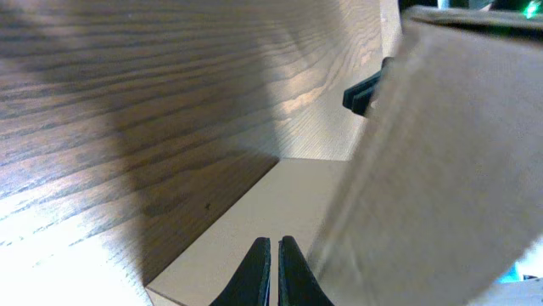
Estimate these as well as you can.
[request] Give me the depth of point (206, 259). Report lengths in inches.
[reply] Depth: 7.4 in.
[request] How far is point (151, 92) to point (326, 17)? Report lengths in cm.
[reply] The distance is about 35.3 cm.
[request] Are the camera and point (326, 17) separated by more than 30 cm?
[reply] yes
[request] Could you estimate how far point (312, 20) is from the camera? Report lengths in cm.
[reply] It's 39.1 cm away.
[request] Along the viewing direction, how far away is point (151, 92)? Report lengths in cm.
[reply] Looks like 17.6 cm.
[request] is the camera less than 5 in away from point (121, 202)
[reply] no
